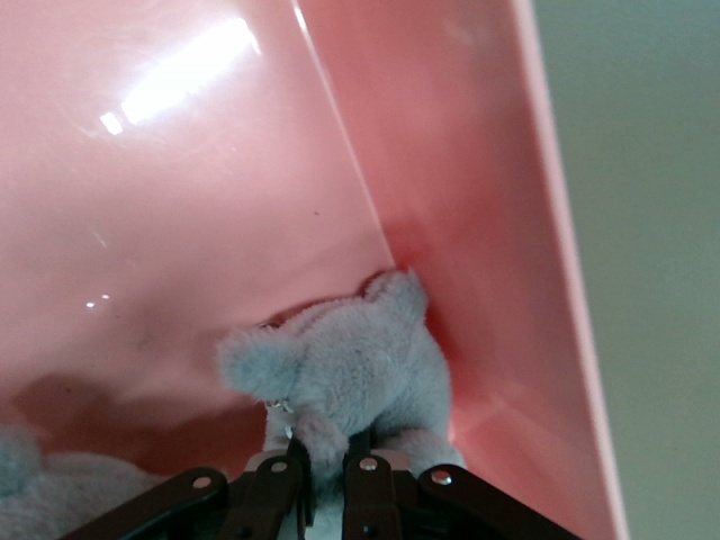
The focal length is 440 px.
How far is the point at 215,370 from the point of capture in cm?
17.5

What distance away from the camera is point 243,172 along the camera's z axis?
0.158 m

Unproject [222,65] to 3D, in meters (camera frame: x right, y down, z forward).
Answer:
(-0.047, -0.070, 0.146)

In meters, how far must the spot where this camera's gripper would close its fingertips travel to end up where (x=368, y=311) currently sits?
0.047

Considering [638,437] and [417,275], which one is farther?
[638,437]

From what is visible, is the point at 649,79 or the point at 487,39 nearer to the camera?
the point at 487,39

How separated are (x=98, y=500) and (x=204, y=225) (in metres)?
0.100

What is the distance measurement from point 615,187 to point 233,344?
20.4 centimetres

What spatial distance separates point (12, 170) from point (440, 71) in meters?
0.132

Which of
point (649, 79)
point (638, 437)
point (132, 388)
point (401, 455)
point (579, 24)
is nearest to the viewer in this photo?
point (401, 455)

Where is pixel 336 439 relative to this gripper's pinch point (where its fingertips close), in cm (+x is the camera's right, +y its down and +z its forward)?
(0.3, -0.9, -3.2)

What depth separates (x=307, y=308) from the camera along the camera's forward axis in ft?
0.578

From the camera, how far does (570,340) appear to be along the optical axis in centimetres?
10.9

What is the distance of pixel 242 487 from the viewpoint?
11.4 centimetres

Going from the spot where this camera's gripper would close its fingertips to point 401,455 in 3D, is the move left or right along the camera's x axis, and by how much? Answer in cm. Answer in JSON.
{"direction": "right", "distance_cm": 2.3}

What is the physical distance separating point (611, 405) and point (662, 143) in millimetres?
159

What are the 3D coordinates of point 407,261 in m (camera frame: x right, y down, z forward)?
(0.018, -0.004, 0.174)

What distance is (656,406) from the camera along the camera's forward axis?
0.290 m

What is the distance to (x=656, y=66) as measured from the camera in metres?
0.214

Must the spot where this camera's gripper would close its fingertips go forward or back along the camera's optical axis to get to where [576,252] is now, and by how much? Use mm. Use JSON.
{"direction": "forward", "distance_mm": 63}

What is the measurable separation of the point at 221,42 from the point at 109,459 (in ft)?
0.513

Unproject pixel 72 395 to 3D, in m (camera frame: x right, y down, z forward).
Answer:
(-0.106, 0.045, 0.158)

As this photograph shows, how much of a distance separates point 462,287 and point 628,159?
14.5 centimetres

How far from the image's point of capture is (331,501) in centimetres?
12.7

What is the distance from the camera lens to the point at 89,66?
13.4cm

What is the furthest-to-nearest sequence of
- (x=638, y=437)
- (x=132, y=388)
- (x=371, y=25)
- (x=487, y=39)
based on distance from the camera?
(x=638, y=437), (x=132, y=388), (x=371, y=25), (x=487, y=39)

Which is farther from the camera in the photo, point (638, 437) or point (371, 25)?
point (638, 437)
